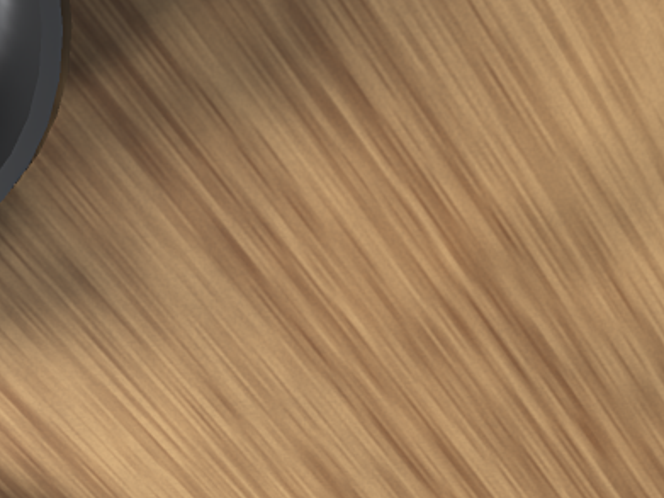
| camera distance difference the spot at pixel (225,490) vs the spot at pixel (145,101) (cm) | 3.2 |
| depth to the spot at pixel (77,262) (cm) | 15.4 |
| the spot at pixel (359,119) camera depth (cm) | 14.2 |
